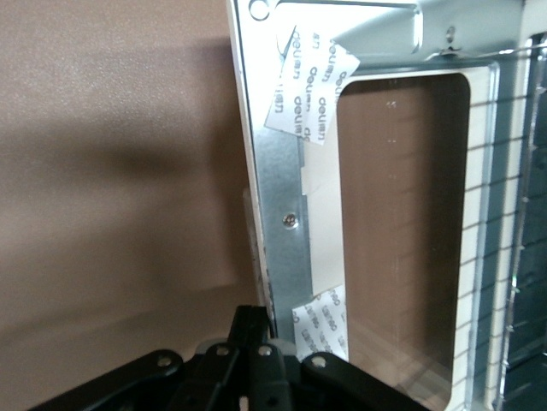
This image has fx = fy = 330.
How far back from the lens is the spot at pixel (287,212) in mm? 123
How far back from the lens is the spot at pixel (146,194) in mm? 157
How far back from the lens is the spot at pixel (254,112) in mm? 109
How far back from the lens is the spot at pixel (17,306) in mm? 145
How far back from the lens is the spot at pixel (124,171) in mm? 151
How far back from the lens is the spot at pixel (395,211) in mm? 222
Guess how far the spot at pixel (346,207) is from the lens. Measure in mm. 204
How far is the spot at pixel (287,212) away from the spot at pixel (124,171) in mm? 81
